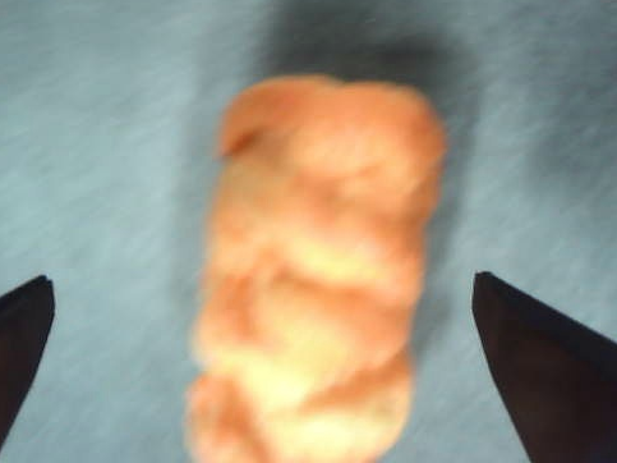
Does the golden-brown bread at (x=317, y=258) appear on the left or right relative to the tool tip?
Right.
